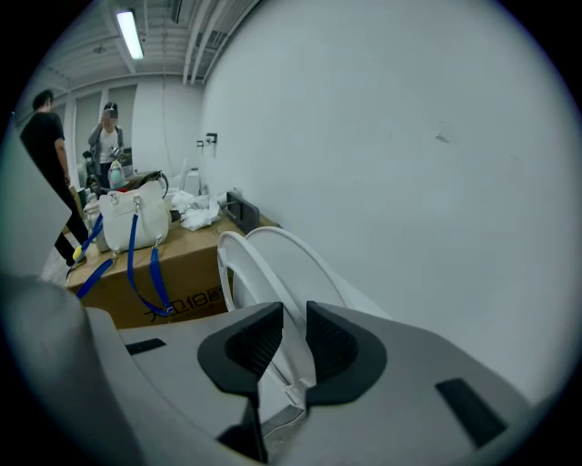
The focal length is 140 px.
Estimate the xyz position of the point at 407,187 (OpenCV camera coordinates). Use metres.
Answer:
(0.230, -0.095, 0.219)

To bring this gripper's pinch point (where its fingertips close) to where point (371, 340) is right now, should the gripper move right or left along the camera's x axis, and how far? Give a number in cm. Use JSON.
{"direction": "right", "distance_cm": 4.6}

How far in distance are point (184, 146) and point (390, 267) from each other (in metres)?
4.039

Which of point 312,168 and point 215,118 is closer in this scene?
point 312,168

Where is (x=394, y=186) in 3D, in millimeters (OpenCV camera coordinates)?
(212, -103, 240)

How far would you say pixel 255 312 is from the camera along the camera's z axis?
0.089 meters

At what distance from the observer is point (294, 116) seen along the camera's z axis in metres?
0.396

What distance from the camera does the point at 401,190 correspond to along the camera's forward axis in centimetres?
23.0

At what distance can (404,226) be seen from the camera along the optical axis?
23.9 centimetres

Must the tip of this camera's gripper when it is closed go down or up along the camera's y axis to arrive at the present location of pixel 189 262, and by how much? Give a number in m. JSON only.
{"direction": "down", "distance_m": 0.033}

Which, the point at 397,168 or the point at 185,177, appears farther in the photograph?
the point at 185,177

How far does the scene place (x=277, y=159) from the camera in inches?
20.12

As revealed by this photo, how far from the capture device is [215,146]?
49.06 inches

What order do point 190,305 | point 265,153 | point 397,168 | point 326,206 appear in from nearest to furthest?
point 397,168, point 326,206, point 190,305, point 265,153

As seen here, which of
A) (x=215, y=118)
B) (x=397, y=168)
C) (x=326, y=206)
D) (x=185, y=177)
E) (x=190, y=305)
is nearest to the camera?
(x=397, y=168)

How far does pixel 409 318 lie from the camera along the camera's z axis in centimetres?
24.0

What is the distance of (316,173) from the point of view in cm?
38.6

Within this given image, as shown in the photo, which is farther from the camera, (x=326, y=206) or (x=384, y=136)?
(x=326, y=206)

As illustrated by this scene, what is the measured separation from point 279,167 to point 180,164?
3.569m

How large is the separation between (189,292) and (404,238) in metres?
0.673

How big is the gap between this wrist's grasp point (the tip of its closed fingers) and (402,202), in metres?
0.291

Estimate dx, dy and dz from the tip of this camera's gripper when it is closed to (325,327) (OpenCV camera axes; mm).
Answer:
(29, 9, -25)

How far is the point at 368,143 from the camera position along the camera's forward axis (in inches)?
10.09

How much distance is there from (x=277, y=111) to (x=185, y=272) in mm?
701

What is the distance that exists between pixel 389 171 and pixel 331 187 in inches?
6.10

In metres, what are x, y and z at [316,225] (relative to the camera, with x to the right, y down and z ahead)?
(0.075, -0.032, 0.427)

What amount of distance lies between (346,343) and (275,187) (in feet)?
1.857
